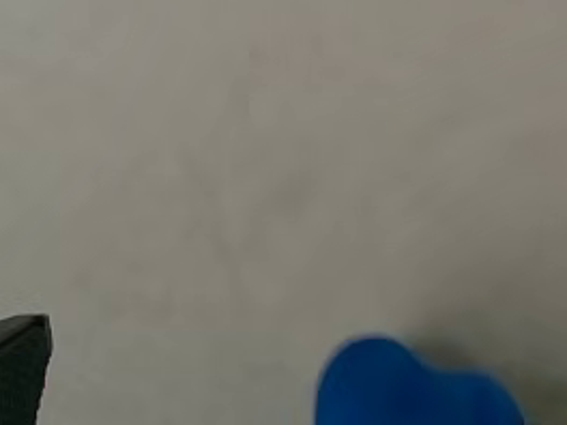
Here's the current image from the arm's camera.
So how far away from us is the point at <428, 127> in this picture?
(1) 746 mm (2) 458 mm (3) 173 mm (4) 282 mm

(3) 173 mm

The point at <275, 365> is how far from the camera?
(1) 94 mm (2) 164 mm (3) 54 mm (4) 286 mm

(2) 164 mm

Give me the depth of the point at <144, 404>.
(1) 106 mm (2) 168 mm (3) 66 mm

(2) 168 mm

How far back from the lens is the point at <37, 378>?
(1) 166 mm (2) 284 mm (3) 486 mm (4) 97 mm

(4) 97 mm

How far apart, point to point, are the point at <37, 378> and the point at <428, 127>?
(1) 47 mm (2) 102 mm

(2) 102 mm

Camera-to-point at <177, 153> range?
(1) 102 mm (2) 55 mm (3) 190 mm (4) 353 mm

(3) 190 mm

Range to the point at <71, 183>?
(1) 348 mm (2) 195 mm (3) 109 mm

(2) 195 mm

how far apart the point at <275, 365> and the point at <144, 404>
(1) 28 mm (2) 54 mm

(1) 28 mm

